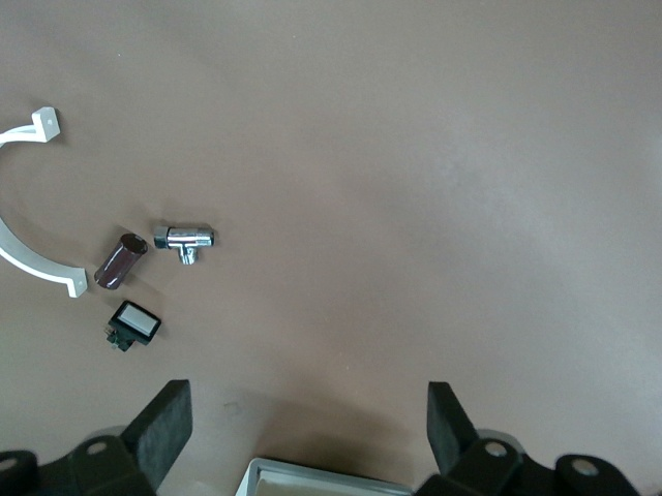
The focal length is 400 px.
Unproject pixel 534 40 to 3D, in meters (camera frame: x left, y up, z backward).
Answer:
(-0.177, 0.188, -0.352)

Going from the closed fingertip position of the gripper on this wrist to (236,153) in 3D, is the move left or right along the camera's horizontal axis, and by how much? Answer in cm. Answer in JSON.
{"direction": "left", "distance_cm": 8.6}

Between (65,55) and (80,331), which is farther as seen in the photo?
(80,331)

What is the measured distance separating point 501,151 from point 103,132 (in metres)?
0.387

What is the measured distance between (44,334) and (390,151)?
468 mm

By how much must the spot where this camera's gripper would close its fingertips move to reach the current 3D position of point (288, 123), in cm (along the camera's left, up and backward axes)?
(3.4, 18.5, -21.6)

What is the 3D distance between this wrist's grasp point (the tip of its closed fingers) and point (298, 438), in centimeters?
48.3

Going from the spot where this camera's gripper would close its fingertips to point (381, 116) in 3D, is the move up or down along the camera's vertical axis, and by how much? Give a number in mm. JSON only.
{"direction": "up", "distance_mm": 191}

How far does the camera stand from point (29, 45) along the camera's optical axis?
0.344m

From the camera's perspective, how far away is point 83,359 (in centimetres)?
51.0

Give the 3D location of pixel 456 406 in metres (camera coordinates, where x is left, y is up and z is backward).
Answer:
(-0.039, -0.049, -0.127)

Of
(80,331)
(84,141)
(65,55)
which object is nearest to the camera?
(65,55)

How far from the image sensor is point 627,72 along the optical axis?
367 mm

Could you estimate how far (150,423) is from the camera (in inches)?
4.66

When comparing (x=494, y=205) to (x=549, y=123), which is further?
(x=494, y=205)

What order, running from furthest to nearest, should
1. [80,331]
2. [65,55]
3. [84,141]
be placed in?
[80,331], [84,141], [65,55]

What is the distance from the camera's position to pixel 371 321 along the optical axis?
1.620 ft

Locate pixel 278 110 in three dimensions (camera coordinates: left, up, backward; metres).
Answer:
(0.052, 0.133, -0.374)

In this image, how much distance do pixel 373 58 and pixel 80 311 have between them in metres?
0.435

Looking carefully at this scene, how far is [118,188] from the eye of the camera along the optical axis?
405 millimetres

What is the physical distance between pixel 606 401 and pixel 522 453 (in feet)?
1.960

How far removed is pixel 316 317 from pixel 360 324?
0.184 ft

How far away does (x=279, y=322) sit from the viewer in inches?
19.32

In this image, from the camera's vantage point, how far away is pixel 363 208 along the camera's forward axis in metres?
0.423

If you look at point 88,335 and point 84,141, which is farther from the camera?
point 88,335

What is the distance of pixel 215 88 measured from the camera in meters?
0.363

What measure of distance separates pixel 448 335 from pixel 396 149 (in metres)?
0.250
